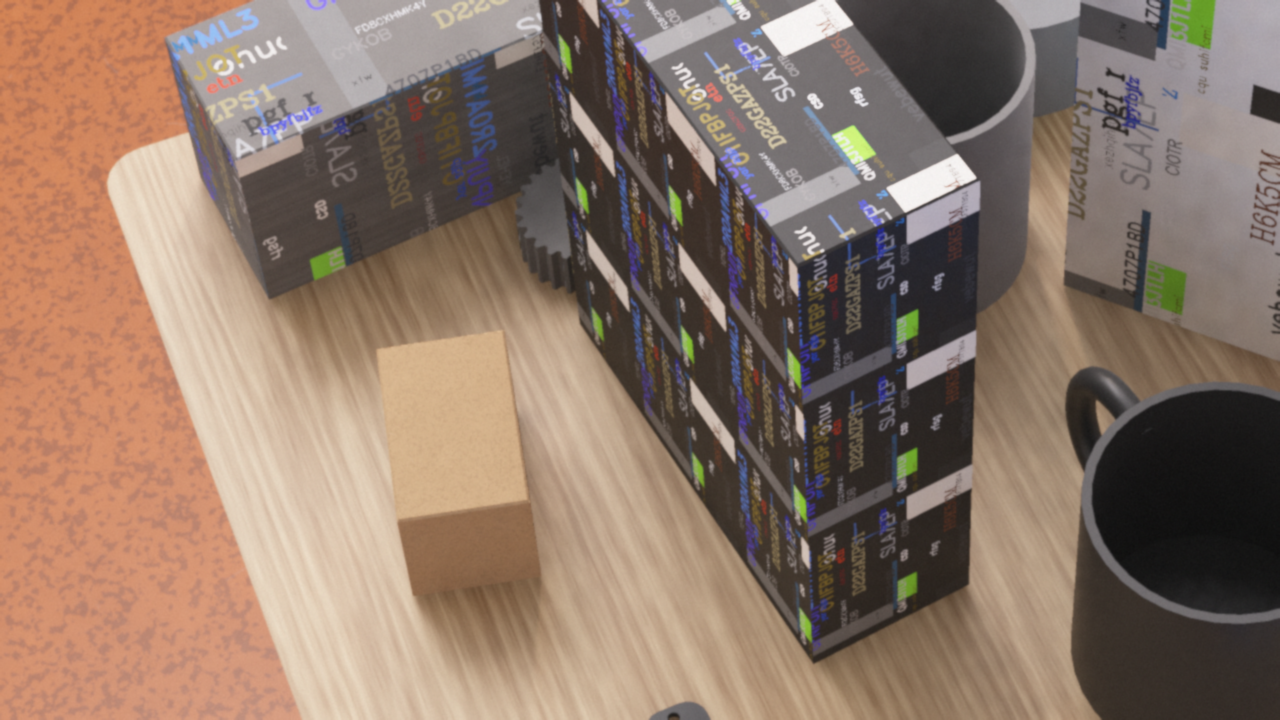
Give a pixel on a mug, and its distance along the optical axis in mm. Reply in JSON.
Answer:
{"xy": [1182, 543], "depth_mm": 1133}

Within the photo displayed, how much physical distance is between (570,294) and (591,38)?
0.630ft

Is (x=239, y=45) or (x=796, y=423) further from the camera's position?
(x=239, y=45)

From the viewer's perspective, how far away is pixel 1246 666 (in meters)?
1.039

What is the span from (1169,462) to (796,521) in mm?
125

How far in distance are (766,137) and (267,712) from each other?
40.16 inches

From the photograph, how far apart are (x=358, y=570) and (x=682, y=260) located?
6.94 inches

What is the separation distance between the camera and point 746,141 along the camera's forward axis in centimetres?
97.7

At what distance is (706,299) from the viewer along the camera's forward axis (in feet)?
3.431

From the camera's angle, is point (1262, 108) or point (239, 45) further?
point (239, 45)

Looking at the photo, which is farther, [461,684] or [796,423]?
[461,684]

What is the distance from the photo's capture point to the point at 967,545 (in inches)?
43.81

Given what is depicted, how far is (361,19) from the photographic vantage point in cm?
119.0

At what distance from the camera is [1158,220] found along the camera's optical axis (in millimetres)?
1149

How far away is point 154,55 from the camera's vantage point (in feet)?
7.300

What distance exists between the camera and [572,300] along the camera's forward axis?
1.211 meters

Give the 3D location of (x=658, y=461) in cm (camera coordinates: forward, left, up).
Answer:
(116.9, -0.6, -3.4)

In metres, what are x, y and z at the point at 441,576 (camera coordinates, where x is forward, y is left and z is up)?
(1.136, 0.065, -0.070)
